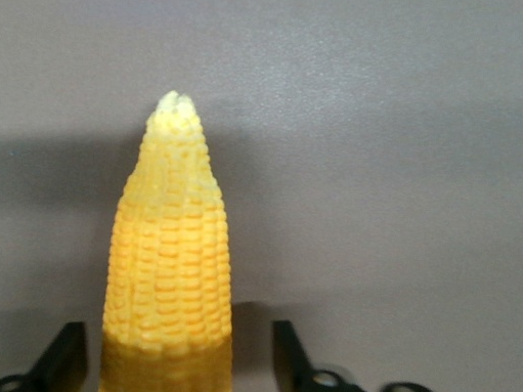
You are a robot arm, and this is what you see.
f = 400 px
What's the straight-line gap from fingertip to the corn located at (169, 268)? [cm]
Something like 5.2cm.
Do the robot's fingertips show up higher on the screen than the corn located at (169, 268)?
No.
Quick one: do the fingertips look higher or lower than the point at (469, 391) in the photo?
In the photo, the fingertips appear higher than the point at (469, 391).
